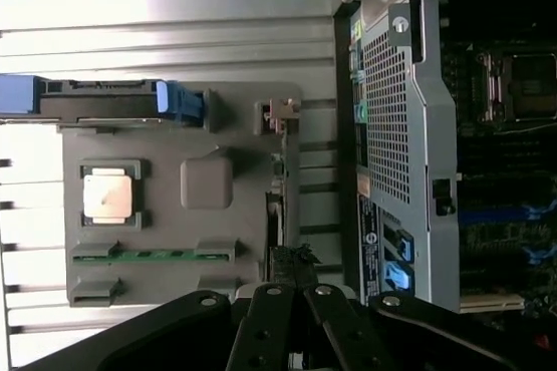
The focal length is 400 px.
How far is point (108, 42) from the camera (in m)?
0.368
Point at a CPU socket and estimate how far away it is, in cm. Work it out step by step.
Location: (530, 79)
Opposite edges: (529, 47), (530, 127)
Apparent span = sqrt((530 - 529)**2 + (127 - 47)**2) = 80 px
True span ~ 7.4 cm
Depth = focal length * true span / apparent span = 400 * 7.4 / 80 = 37.0 cm
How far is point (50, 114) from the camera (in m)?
0.215
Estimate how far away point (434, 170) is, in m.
0.209
